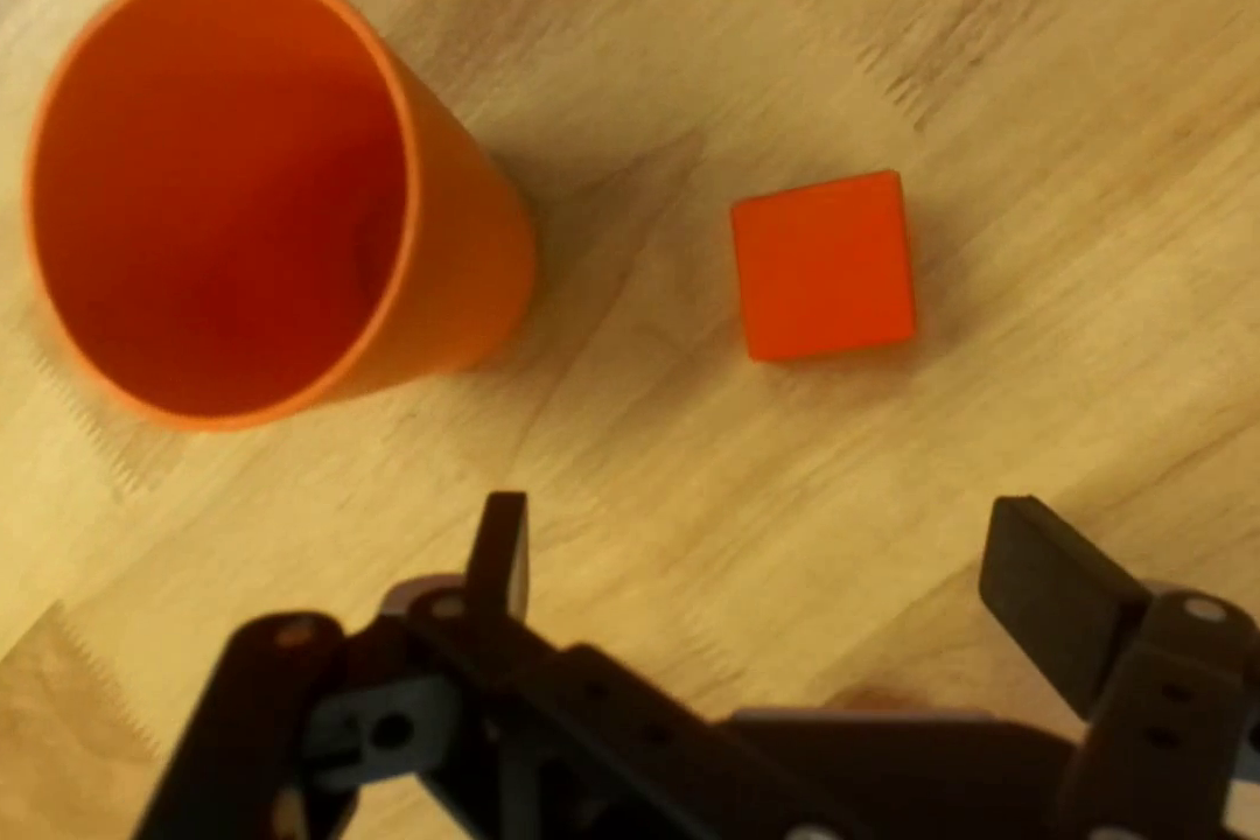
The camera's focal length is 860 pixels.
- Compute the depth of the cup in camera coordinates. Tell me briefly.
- The estimated depth of the cup from the camera is 0.190 m.
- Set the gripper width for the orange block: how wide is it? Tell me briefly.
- The width across the orange block works out to 0.031 m.
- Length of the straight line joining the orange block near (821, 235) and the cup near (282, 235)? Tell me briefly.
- Going straight from the orange block near (821, 235) to the cup near (282, 235) covers 0.116 m.
